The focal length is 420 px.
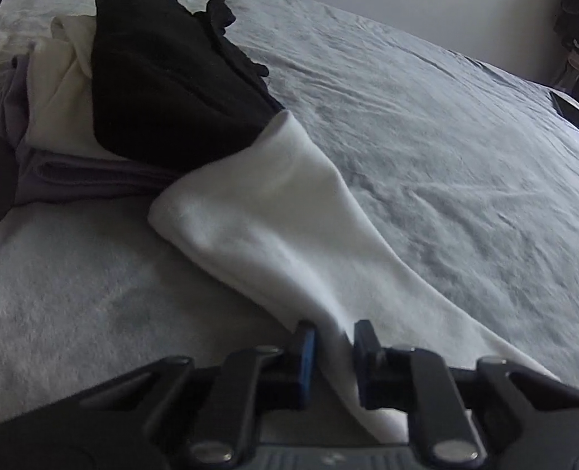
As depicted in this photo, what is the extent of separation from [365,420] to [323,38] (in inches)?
21.65

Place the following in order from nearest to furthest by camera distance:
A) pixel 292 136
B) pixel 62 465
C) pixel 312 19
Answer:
pixel 62 465 → pixel 292 136 → pixel 312 19

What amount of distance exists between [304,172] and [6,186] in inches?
5.79

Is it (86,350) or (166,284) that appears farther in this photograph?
(166,284)

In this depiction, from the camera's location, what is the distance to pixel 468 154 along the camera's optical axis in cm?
40.2

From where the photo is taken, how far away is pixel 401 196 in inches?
11.25

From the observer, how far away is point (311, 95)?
37.4cm

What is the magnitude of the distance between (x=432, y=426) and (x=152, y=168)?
0.162 m

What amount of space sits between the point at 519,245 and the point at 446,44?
171.7 cm

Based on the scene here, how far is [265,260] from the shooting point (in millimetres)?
161

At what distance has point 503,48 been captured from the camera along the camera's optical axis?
1.784 meters

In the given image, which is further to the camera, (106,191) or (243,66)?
(243,66)

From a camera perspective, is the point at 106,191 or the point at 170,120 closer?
the point at 170,120

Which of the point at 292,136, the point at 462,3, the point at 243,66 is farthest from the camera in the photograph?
the point at 462,3

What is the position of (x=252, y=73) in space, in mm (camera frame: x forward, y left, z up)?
(272, 27, 110)

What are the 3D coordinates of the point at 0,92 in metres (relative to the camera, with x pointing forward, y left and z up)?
(0.219, 0.198, 0.093)

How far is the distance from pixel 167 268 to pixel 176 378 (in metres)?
0.092

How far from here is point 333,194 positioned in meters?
0.191

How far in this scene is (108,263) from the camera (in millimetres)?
162

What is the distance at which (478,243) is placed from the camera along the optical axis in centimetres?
27.2

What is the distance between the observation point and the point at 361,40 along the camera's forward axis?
635 mm

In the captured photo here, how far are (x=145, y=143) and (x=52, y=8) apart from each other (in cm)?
34.8

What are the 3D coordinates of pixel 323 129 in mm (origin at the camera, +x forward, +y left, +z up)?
(327, -26, 84)
